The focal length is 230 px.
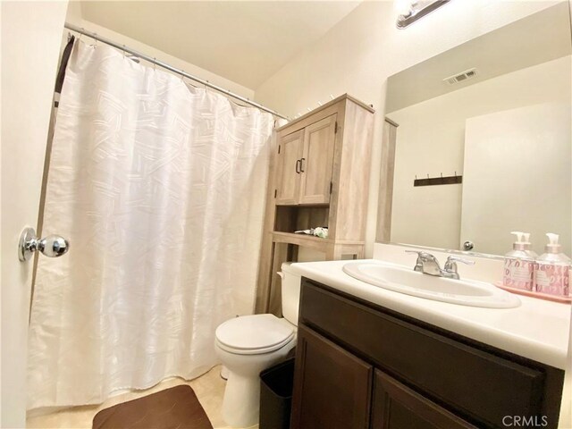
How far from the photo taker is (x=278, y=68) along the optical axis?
6.84ft

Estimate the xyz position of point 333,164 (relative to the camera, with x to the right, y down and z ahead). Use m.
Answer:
(0.25, -0.26, 1.23)

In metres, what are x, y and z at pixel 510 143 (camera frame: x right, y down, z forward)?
(0.87, -0.27, 0.90)

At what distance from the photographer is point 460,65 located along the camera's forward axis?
3.38ft

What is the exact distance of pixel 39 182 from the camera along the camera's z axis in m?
0.61

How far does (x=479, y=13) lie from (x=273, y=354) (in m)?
1.77

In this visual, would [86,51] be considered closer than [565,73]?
No

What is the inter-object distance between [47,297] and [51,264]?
154 millimetres

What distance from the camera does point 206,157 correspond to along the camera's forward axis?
4.96 feet

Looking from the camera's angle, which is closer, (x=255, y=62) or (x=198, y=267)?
(x=198, y=267)

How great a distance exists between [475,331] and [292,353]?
0.99 metres

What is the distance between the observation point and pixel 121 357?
1282 mm

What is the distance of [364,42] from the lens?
4.67ft

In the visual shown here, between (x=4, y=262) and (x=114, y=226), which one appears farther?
(x=114, y=226)

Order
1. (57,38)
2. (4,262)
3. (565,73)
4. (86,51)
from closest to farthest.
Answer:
(4,262) < (57,38) < (565,73) < (86,51)

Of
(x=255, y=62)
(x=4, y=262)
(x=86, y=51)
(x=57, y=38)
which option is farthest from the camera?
(x=255, y=62)

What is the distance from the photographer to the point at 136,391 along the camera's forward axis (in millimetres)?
1305

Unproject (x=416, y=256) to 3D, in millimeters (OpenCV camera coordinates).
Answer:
(615, 201, 1100)

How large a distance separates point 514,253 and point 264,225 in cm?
133

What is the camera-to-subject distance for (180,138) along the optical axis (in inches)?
55.9

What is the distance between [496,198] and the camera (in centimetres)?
91

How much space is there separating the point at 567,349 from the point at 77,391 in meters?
1.83

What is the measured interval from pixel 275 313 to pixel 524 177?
158 centimetres
